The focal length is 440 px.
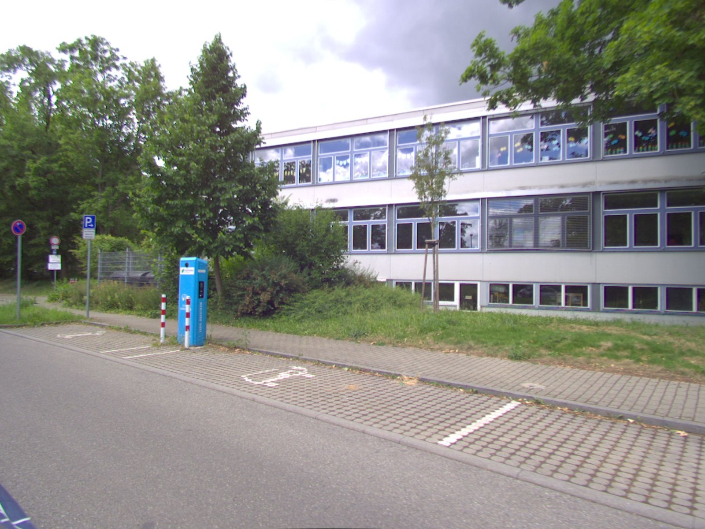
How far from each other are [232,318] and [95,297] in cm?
801

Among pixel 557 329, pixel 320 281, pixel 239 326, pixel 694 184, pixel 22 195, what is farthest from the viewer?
pixel 22 195

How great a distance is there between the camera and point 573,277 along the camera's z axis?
19.7 m

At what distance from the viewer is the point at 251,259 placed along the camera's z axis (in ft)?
42.9

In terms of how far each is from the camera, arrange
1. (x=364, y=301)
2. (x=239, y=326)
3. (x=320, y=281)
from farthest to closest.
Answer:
1. (x=320, y=281)
2. (x=364, y=301)
3. (x=239, y=326)

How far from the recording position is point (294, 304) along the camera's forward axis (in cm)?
1224

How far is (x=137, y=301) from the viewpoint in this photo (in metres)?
15.1

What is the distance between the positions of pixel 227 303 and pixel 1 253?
98.6 feet

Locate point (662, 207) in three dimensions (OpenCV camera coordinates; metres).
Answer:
(15.55, -2.79, 22.74)

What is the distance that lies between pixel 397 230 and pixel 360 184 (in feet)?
10.6

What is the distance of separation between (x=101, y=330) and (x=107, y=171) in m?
27.1

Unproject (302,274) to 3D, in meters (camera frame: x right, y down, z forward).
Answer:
(-1.72, 0.32, 14.96)

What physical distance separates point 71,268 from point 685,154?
39.9m

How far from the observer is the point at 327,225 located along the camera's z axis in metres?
14.7

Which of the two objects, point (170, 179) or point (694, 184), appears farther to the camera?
point (694, 184)

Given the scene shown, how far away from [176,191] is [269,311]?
158 inches

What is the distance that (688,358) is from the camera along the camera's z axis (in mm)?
6524

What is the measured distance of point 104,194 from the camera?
3475 cm

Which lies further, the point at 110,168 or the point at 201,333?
the point at 110,168

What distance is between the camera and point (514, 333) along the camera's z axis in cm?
879

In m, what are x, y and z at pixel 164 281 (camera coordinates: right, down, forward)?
(-6.25, 0.54, 14.31)

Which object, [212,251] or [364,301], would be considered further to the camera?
[364,301]

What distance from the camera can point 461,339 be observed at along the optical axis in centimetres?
851
